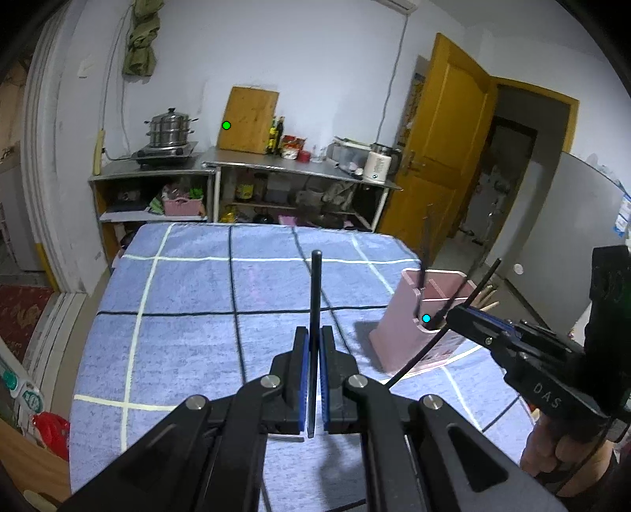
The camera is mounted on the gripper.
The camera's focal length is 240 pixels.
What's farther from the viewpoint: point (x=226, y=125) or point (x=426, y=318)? Of the two, point (x=226, y=125) and point (x=426, y=318), the farther is point (x=226, y=125).
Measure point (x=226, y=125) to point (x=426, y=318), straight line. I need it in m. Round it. Going straight from point (x=226, y=125) to point (x=426, y=318) covers 1.53 metres.
